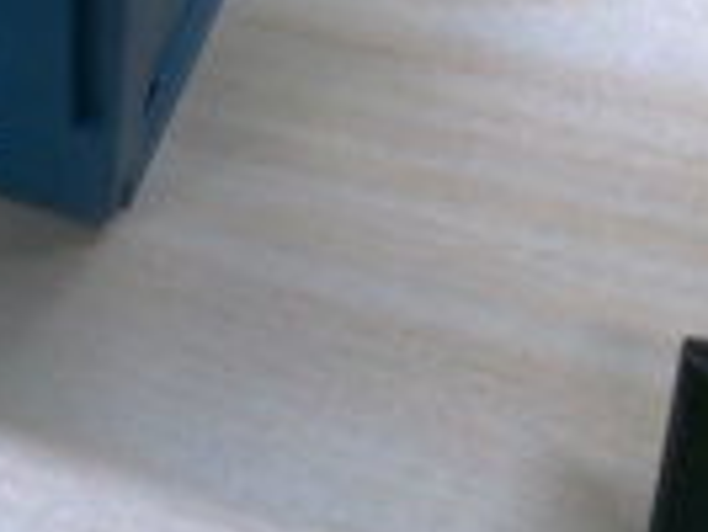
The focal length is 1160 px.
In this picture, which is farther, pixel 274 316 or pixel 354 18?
pixel 354 18

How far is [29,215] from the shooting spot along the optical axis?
0.372 ft

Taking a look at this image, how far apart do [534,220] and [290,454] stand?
1.44 inches

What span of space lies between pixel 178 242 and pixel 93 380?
0.017 meters

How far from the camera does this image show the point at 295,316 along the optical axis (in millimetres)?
115

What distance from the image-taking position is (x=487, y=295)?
0.119m

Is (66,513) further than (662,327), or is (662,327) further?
(662,327)

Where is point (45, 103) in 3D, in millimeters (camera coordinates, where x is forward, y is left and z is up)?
(100, 27, 14)

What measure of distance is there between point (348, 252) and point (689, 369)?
1.51 inches

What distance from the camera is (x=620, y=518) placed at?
0.110 metres

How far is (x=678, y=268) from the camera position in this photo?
12.5 cm

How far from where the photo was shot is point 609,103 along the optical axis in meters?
0.135

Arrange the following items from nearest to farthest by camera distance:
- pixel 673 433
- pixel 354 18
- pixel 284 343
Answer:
pixel 673 433, pixel 284 343, pixel 354 18

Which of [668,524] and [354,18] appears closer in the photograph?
[668,524]

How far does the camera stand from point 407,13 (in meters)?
0.136

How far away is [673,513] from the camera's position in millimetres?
92

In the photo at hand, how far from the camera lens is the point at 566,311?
0.394 ft

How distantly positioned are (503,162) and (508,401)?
27 millimetres

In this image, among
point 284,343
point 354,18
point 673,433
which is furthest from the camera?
point 354,18

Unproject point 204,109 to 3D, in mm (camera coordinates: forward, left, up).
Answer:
(125, 16, 17)

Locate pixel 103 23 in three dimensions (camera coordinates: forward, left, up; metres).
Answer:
(0.091, 0.020, 0.019)

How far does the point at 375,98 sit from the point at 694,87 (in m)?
0.035
